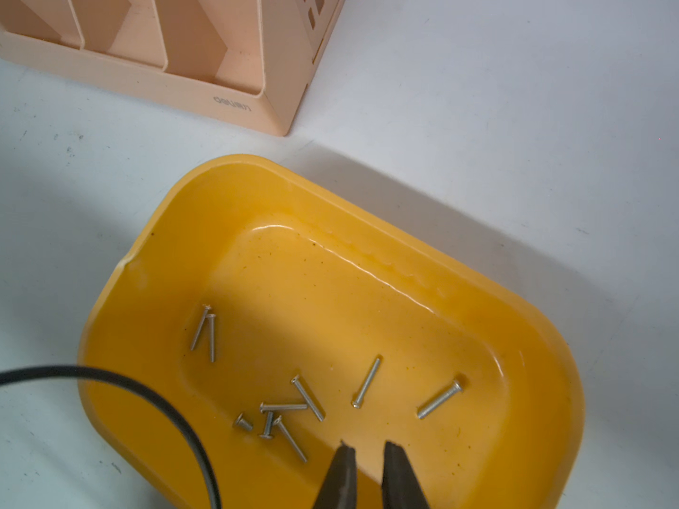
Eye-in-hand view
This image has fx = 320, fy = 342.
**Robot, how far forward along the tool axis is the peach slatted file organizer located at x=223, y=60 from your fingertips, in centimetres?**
26.6 centimetres

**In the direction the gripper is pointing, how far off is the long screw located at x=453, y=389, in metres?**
0.091 metres

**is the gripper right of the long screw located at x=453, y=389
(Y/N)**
N

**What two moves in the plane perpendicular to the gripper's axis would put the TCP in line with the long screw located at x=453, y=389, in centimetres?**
5.7 centimetres to the right / 5.9 centimetres down

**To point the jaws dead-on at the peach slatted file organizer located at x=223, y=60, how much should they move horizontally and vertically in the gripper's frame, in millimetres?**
123 millimetres to the left / 126 millimetres up

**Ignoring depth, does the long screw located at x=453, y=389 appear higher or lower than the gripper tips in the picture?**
higher

